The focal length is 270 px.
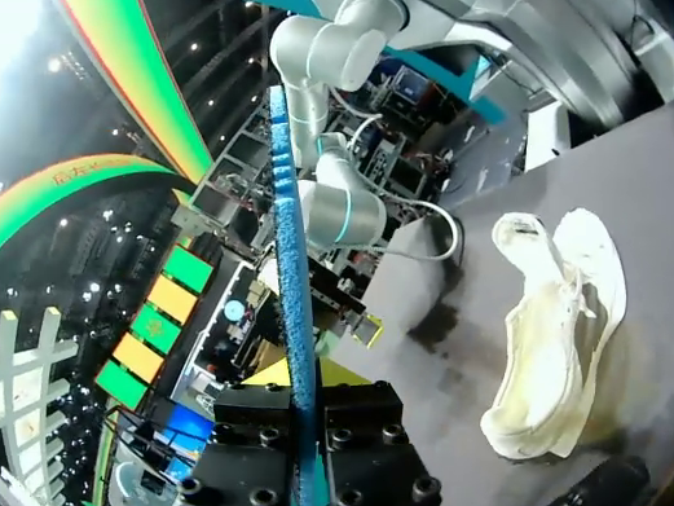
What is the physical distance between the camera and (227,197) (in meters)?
2.317

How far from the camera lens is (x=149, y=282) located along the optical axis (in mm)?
5776

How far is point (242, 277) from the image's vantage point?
5.699 m

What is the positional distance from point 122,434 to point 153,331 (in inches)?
169.50

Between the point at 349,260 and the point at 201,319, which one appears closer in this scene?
the point at 349,260

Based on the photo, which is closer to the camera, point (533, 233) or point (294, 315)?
point (294, 315)

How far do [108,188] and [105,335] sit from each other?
149.42 inches

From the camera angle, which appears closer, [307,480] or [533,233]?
[307,480]

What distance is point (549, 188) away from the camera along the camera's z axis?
0.364 m

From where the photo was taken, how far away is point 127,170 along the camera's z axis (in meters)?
3.793

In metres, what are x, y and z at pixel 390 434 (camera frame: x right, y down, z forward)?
(0.016, 0.050, 0.064)

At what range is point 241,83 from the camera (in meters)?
5.181

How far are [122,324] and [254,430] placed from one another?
7641 millimetres

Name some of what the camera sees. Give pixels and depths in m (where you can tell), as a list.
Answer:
- insole (293, 272): 0.079 m
- shoe (555, 324)

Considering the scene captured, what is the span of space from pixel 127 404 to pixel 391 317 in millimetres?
7202

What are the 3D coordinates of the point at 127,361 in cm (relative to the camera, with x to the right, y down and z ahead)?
(-494.4, 258.6, 471.8)

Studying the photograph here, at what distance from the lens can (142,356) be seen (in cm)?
488.0

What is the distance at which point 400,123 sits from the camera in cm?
445.6
